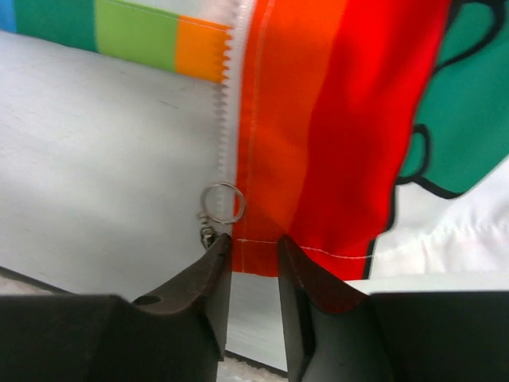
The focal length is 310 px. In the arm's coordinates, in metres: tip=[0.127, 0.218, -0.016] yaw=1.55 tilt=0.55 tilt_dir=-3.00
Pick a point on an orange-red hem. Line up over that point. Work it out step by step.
Orange-red hem: pixel (266, 253)
Where the gripper would land: (254, 242)
Offset right in the image ≈ 0.006 m
Offset up in the image ≈ -0.003 m
Image right, in the arm's axes = (cos(yaw), sin(yaw)) = (cos(1.55), sin(1.55)) = (0.021, 1.000)
Image up, in the arm's axes = (-sin(yaw), cos(yaw)) = (-1.000, 0.021)
Move = offset right × image right + offset up × image up = 0.006 × (0.021, 1.000) + (-0.003) × (-1.000, 0.021) = (0.003, 0.006) m
Goal = tip + move = (0.127, 0.218) + (0.003, 0.006) = (0.130, 0.224) m
Length of the move = √(0.003² + 0.006²) = 0.007 m
Lined up before moving (within 0.02 m)? 0.007 < 0.02, so yes
